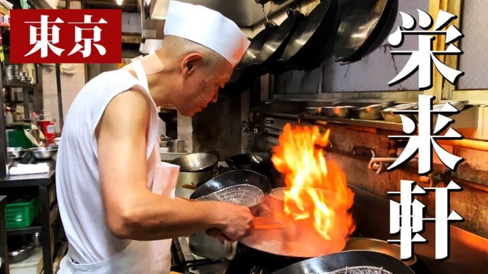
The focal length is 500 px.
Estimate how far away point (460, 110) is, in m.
1.473
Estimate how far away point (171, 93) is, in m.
1.365
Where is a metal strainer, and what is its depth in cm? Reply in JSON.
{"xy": [236, 195], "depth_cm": 189.7}
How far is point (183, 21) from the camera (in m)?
1.368
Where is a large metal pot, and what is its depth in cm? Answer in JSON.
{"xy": [376, 247], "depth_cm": 162.5}
